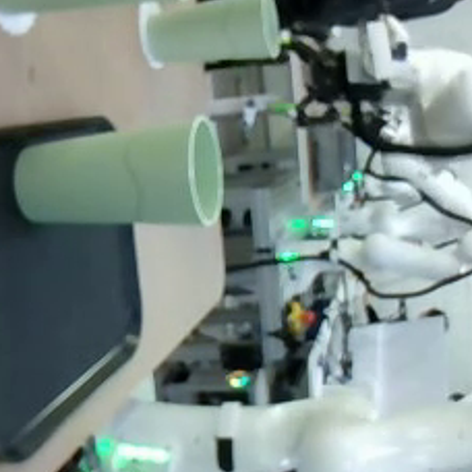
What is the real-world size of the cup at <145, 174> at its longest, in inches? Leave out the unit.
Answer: 6.9
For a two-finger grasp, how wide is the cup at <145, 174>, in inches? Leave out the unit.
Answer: 2.8
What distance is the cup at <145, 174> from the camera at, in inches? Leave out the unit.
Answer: 22.6
